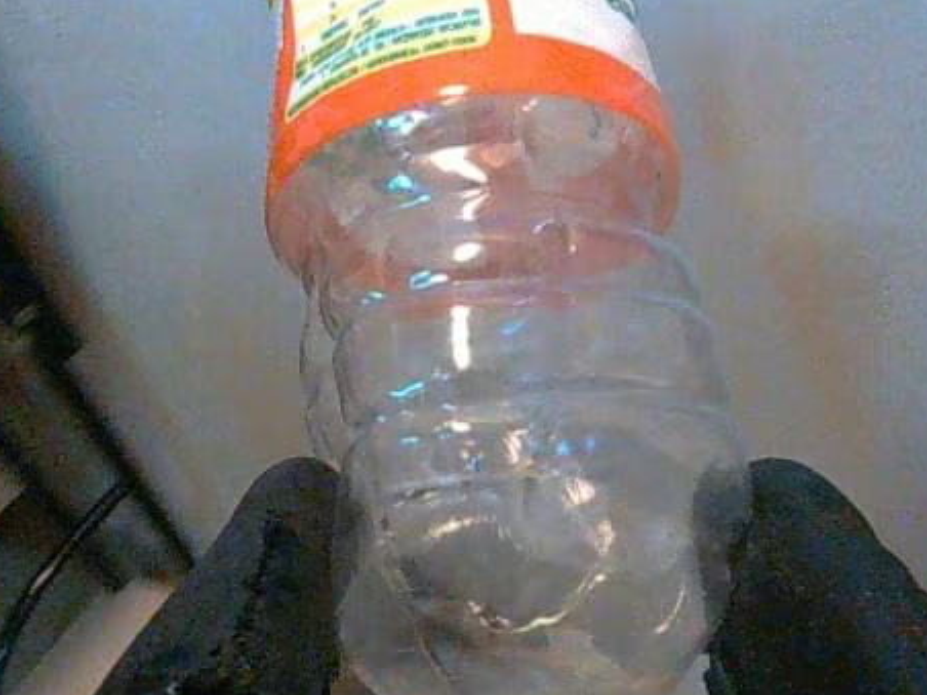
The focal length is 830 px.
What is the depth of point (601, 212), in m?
0.099
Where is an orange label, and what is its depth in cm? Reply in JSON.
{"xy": [392, 29], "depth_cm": 9.9}
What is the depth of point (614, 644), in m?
0.082
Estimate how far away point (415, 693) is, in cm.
8.7
